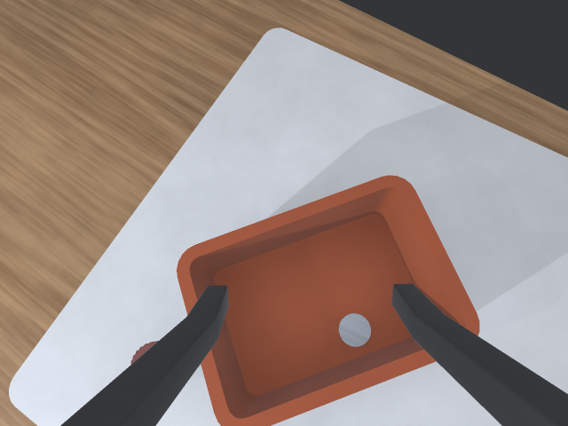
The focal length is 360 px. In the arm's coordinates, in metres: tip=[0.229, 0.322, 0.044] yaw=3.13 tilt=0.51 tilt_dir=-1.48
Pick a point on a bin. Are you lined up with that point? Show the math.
Bin: pixel (310, 298)
Where the gripper would land: (309, 304)
Gap right in the picture: about 0.001 m
Gap up in the picture: about 0.004 m
Picture right, in the arm's axes = (cos(yaw), sin(yaw)) = (cos(3.13), sin(3.13)) = (-1.000, 0.012)
Picture up, in the arm's axes = (-sin(yaw), cos(yaw)) = (-0.012, -1.000)
Move = gap right * picture right + gap up * picture up = 0.001 * (-1.000, 0.012) + 0.004 * (-0.012, -1.000) = (-0.001, -0.004) m
New position = tip + move = (0.229, 0.322) + (-0.001, -0.004) = (0.228, 0.318) m
Distance to move = sqrt((-0.001)^2 + (-0.004)^2) = 0.004 m
Lined up (within 0.02 m)? 0.004 < 0.02, so yes
